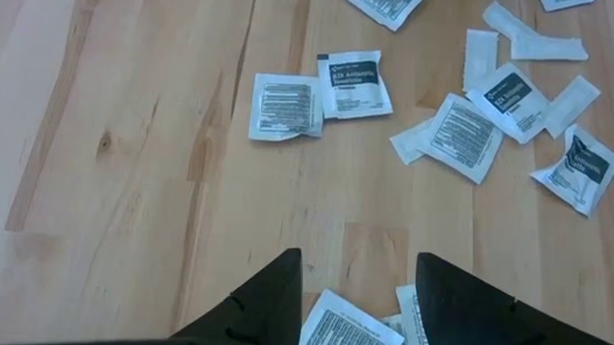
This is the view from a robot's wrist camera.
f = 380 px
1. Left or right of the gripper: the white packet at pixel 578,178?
right
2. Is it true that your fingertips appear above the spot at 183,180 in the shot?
no
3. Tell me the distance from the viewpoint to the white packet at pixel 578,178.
about 266 mm
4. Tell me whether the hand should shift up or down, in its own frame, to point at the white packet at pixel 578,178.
down
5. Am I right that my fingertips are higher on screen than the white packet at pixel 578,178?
no
